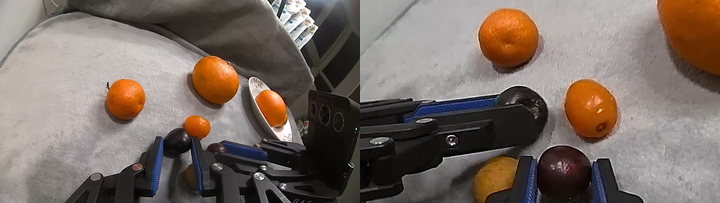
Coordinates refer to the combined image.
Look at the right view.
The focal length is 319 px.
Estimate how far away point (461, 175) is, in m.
0.16
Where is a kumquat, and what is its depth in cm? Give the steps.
Location: (590, 108)
Opposite edges: (576, 80), (605, 137)
Size in pixels = sqrt((605 - 576)^2 + (137 - 80)^2) = 64 px
True size ≈ 2.9 cm
Depth = focal length * true size / size in pixels = 319 * 2.9 / 64 = 14.5 cm
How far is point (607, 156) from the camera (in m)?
0.14
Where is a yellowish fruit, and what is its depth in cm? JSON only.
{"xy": [493, 178], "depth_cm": 13.0}
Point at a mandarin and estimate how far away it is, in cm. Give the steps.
Location: (507, 35)
Opposite edges: (487, 16), (529, 60)
Size in pixels = sqrt((529 - 487)^2 + (60 - 16)^2) = 61 px
True size ≈ 3.8 cm
Depth = focal length * true size / size in pixels = 319 * 3.8 / 61 = 19.9 cm
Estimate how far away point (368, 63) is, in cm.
28.5
